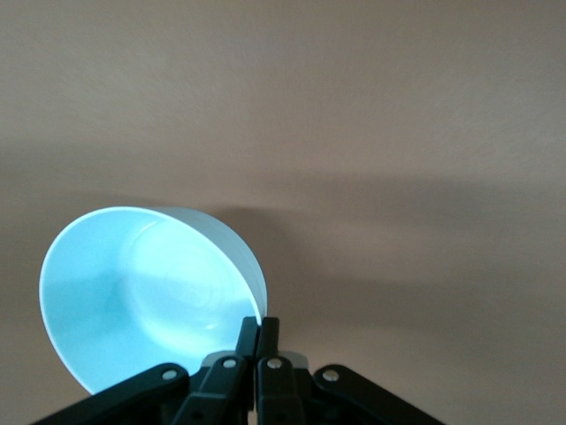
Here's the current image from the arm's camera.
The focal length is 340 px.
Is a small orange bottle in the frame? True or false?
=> False.
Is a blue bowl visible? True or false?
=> True.
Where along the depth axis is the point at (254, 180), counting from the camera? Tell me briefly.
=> The camera is separated from the point at (254, 180) by 23.6 cm.
